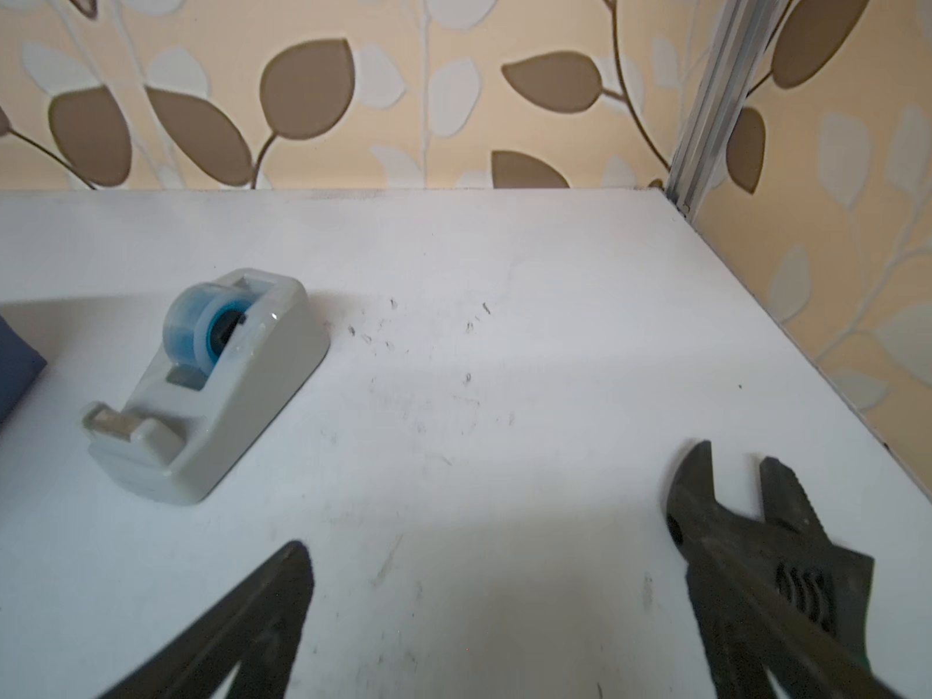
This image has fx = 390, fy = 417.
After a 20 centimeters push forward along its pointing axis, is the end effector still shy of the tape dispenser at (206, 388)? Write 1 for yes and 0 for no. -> 0
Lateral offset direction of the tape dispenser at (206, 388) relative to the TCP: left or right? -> Left, that's it.
